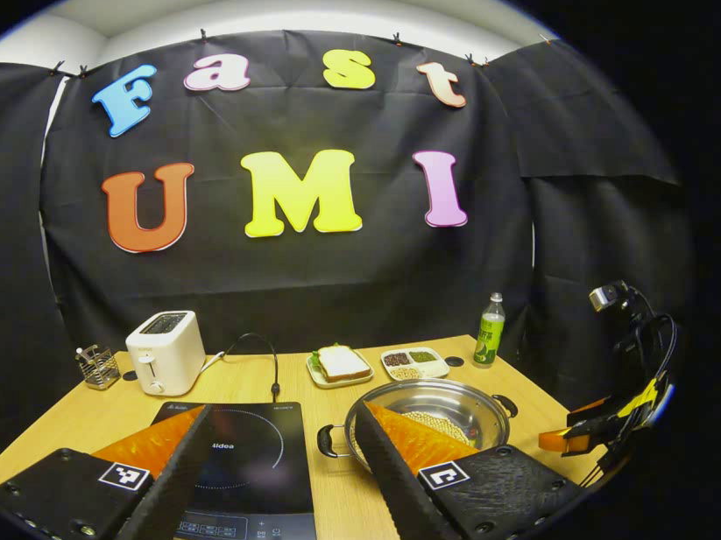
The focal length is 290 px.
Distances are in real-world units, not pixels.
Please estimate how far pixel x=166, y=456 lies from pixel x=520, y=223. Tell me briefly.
It's about 111.4cm.
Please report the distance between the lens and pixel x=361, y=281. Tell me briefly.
Maybe 79.6cm.
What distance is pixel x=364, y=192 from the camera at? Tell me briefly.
Roughly 78.5cm from the viewpoint.
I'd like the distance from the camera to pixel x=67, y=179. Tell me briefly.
Approximately 47.2cm.
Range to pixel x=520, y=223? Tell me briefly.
About 90.5cm.
